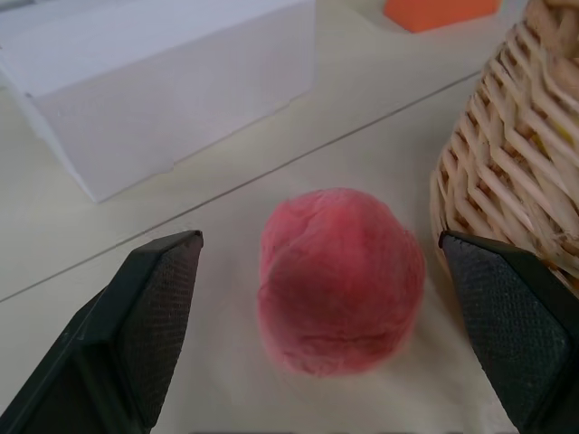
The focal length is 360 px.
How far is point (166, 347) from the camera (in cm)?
7.5
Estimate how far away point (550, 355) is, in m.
0.060
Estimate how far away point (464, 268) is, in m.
0.089
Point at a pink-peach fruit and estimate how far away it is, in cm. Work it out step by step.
Position in the image: (339, 281)
Opposite edges: (335, 375), (347, 188)
Apparent span = √((347 − 335)² + (375 − 188)²) = 187 px
True span ≈ 5.6 cm
Depth = focal length × true span / apparent span = 360 × 5.6 / 187 = 10.8 cm
